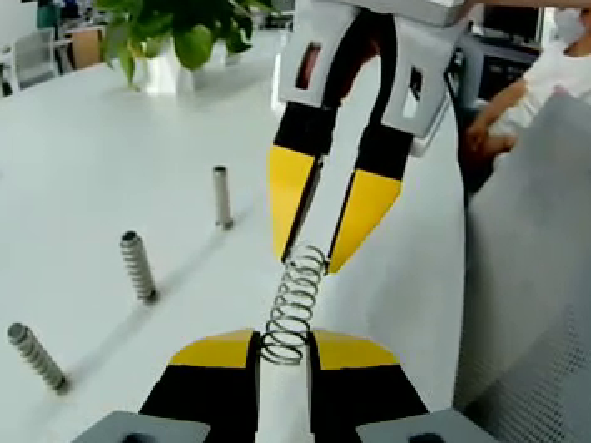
Prompt: What depth does the camera see point x=315, y=322 at? A rough figure will do. Tell me briefly.
Response: 0.24 m or so.

Prompt: Point x=408, y=297 is how far from the camera? A rough figure will do. Tell me briefly.
Response: It's roughly 0.25 m from the lens.

Prompt: How much is the distance from point x=315, y=322 to point x=475, y=305? A rough figure will do. Tell me briefly.
Response: Just about 0.14 m.

Prompt: Between point x=262, y=230 and point x=59, y=255, what's the distance? A rough figure will do. Tell me briefly.
Response: Just about 0.19 m.

Prompt: Quick one: depth of point x=262, y=230? A rough figure will do. Tell me briefly.
Response: I'd say 0.32 m.

Prompt: Say whether point x=9, y=164 is located less than 0.23 m from the camera that shot this. (yes/no)
Response: No

